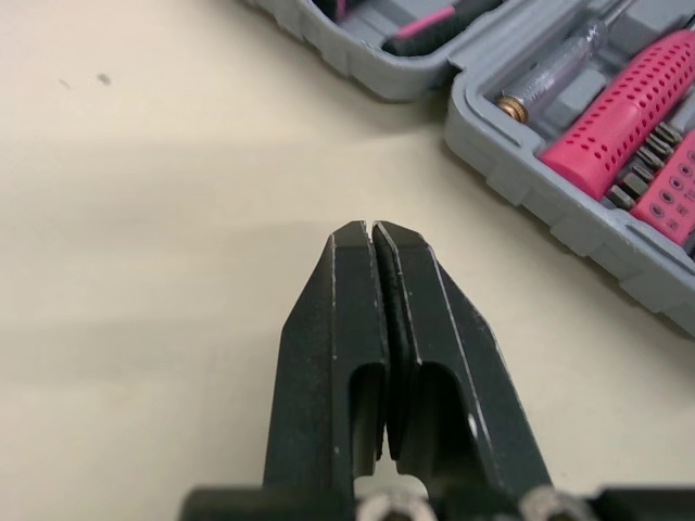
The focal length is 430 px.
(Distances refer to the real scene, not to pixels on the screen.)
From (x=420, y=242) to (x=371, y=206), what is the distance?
55mm

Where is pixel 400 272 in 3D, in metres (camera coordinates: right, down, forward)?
(0.008, 0.002, 0.070)

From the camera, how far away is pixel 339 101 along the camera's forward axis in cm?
15.1

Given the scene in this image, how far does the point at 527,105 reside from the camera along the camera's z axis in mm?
138

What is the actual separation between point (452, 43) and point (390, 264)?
0.366 feet

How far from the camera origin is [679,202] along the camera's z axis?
4.78 inches

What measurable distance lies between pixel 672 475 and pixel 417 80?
131mm

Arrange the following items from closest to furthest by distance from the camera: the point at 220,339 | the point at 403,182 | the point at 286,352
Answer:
the point at 286,352
the point at 220,339
the point at 403,182

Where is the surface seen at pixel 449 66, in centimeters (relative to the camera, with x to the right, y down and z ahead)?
(3.5, -6.8, 14.9)

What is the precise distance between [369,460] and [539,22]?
165mm

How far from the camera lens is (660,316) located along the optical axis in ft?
0.413

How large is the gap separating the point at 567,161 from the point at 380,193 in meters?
0.057

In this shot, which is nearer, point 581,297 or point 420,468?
point 420,468

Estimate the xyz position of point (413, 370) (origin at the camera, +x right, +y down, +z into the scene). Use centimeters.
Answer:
(0.9, 1.5, 5.8)

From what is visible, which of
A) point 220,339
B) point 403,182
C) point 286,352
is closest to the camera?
point 286,352

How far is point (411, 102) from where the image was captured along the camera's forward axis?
0.156 m

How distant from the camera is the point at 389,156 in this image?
141 millimetres

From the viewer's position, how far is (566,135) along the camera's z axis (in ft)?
0.452

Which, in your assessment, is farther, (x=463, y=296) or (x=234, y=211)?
(x=234, y=211)

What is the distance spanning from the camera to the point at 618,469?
3.80 inches

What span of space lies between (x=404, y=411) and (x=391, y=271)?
0.89 inches

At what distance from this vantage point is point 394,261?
7.3 cm

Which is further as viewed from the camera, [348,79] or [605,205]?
[348,79]
